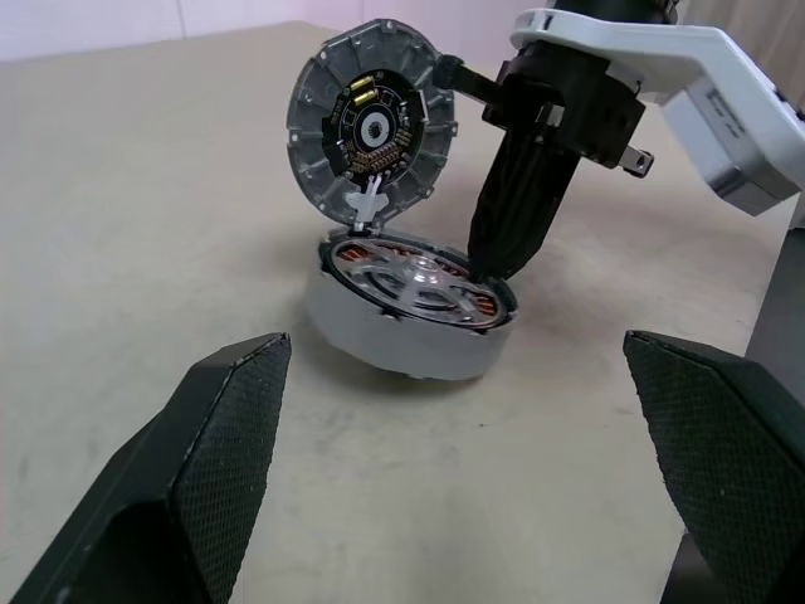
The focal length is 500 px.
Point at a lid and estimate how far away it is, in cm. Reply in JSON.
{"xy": [372, 126], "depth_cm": 21.9}
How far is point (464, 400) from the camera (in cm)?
20.7
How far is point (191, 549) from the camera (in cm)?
6.0
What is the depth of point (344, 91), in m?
0.204
